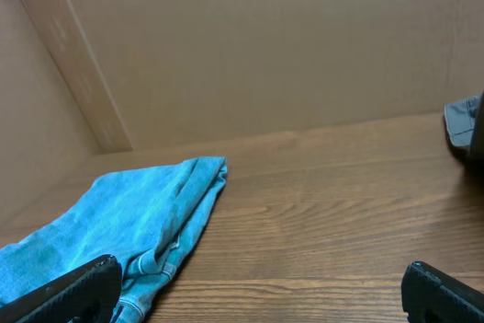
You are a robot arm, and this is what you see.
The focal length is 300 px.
The blue denim @ (136, 220) is on the left or the right of the end effector?
Left

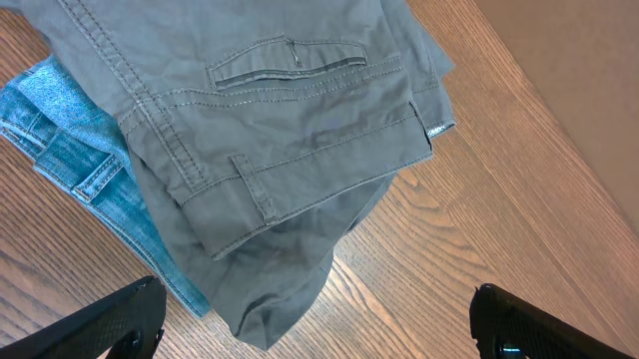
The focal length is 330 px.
The grey cloth @ (276, 101) is on the left or the right of the end effector?
Left

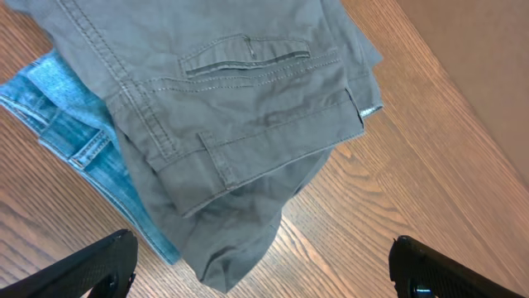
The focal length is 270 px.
The grey cloth @ (232, 81) is on the left or the right of the end effector?
Left

